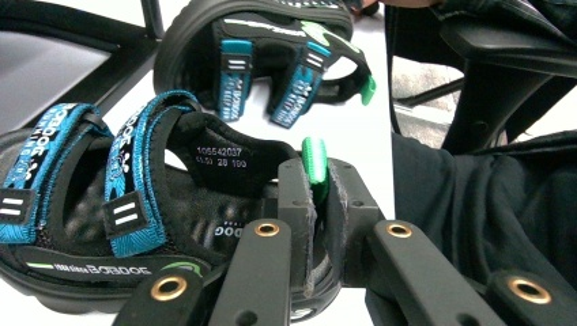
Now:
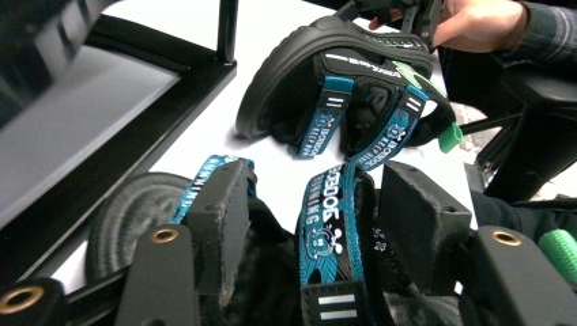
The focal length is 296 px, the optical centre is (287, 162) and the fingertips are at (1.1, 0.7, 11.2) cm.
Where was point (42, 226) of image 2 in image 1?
out of view
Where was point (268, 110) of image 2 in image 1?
[184, 78]
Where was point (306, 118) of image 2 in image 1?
[217, 82]
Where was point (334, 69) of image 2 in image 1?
[233, 34]
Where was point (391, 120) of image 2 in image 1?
[295, 76]
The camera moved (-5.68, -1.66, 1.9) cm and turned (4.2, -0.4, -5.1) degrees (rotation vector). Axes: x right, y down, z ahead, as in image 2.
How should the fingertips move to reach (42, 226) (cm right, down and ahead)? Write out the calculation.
In image 1: out of view, so can't triangulate
Depth by eye ≈ 14.3 cm
Right of the camera ≈ -12.0 cm
Down from the camera ≈ 3.1 cm
Offset = (right, down, depth) − fingertips = (-12.0, 3.1, 14.3) − (1.1, 0.7, 11.2) = (-13.1, 2.4, 3.1) cm
Between the fingers? no
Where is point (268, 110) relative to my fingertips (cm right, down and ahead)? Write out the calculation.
In image 1: (184, 78)
Lens distortion: small
Corrected for the turn = (184, 78) rotated by (-4.2, 0.4, 5.1) degrees = (195, 93)
Shift in x = 195 − 268 = -73 px
Pixels from centre = 195 − 287 = -92 px
Depth = (focal length × move right − pixels from centre × move ahead) / shift = (296 × (-5.68) − (-92) × 1.9) / (-73) = (-1681.28 − (-174.8)) / (-73) = -1506.48 / (-73) = 20.6 cm
Right of the camera = (x − centre x) × depth / focal length = (268 − 287) × 20.6 / 296 = -1.3 cm
Down from the camera = (y − centre y) × depth / focal length = (110 − 162) × 20.6 / 296 = -3.6 cm
Offset = (right, down, depth) − fingertips = (-1.3, -3.6, 20.6) − (1.1, 0.7, 11.2) = (-2.4, -4.3, 9.4) cm
Between the fingers? no
